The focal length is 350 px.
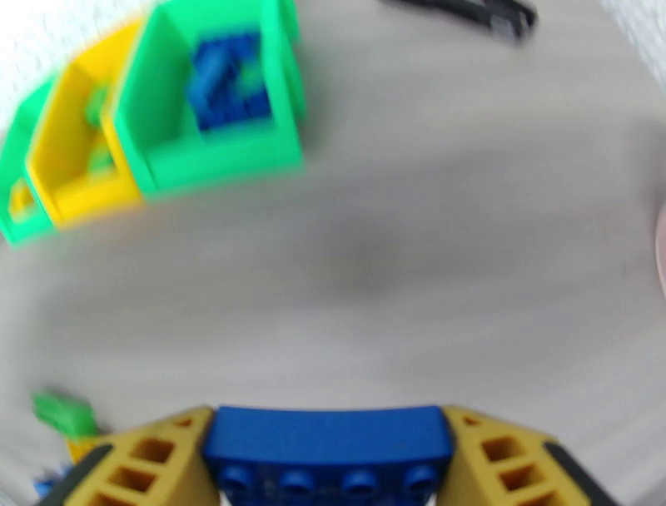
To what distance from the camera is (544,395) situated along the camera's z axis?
17.5 centimetres

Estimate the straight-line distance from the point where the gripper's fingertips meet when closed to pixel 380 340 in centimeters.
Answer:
11.7

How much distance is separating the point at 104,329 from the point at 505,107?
0.367 meters

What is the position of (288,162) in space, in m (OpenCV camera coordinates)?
(-0.026, -0.056, 0.205)

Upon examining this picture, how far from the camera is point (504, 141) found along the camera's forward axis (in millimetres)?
212

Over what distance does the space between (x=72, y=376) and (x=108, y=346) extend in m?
0.071

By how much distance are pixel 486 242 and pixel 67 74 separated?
402 mm

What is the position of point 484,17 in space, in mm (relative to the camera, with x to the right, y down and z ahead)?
(130, -201, 215)

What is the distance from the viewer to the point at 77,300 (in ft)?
0.842

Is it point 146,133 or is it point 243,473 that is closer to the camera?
point 243,473

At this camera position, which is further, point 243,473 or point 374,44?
point 374,44

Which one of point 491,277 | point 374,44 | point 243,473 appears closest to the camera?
point 243,473

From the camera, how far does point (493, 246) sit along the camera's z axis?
20.1 cm

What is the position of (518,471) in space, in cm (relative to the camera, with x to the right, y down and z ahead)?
(4.2, 4.8, 5.7)

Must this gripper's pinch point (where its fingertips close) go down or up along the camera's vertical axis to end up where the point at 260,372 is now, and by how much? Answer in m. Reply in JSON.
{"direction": "down", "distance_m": 0.026}

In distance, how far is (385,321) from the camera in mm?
205

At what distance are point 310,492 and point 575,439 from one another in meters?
0.210

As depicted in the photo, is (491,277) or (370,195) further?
(370,195)

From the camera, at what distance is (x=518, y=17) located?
20.1 cm

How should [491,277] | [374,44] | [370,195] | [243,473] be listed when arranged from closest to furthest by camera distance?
[243,473], [491,277], [370,195], [374,44]

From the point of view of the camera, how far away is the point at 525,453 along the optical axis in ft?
0.194

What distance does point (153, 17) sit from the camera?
206 mm

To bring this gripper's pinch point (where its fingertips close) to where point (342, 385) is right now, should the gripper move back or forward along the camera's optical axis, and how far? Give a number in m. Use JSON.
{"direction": "forward", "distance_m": 0.112}

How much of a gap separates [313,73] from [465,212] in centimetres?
16.0

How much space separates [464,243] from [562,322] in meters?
0.086

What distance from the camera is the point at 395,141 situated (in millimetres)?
227

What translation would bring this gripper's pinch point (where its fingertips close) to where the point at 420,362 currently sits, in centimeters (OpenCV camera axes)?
(5.1, 1.4, 10.6)
